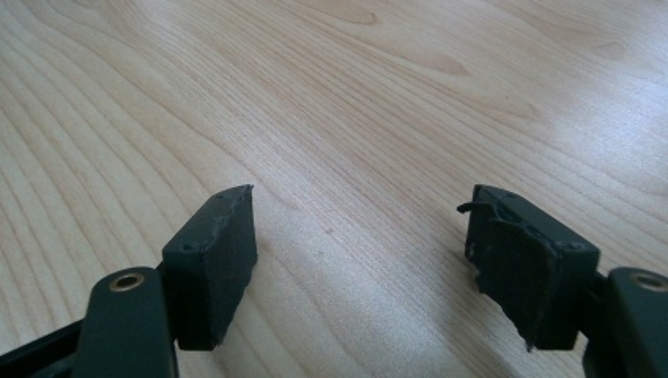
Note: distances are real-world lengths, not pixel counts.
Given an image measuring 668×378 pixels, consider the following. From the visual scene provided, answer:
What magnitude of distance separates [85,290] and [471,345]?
0.112m

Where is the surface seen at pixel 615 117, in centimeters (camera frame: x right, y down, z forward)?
(11.1, -2.8, 13.4)

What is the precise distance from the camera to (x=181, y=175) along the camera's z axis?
12.1 centimetres

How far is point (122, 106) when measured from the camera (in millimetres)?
138

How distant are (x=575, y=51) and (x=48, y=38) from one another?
243 mm

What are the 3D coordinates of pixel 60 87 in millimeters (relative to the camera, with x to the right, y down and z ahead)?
(-115, -43, 143)

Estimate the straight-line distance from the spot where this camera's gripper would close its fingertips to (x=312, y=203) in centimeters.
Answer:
1.6

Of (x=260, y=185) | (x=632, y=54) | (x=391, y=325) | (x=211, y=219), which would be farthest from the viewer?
(x=632, y=54)

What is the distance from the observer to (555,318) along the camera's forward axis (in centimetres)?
6.4

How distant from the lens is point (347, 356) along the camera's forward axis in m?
0.092

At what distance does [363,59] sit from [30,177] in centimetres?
13.5

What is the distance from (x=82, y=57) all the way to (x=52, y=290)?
0.107 metres

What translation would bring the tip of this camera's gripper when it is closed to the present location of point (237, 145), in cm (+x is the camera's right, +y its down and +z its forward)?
(-4.5, -2.3, 1.5)

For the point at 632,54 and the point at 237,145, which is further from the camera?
the point at 632,54

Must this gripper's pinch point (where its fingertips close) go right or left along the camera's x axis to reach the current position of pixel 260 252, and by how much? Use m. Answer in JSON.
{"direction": "left", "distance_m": 0.031}

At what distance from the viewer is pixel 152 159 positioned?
12.4cm

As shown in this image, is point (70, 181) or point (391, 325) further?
point (70, 181)

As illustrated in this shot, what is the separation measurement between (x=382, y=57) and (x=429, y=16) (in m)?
0.039

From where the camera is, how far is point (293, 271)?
0.340 feet

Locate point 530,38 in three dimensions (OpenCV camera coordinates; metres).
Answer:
(0.092, -0.070, 0.158)

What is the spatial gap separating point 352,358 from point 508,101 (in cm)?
11.4

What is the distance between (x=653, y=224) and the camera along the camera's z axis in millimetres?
111

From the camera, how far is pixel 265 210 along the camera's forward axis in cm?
11.4

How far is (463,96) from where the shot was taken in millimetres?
140

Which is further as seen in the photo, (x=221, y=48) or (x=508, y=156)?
(x=221, y=48)

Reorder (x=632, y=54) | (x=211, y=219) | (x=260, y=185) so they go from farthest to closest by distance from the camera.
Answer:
(x=632, y=54) > (x=260, y=185) > (x=211, y=219)

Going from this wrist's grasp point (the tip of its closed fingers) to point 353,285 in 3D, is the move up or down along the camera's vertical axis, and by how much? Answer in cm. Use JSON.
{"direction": "down", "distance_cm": 2.2}
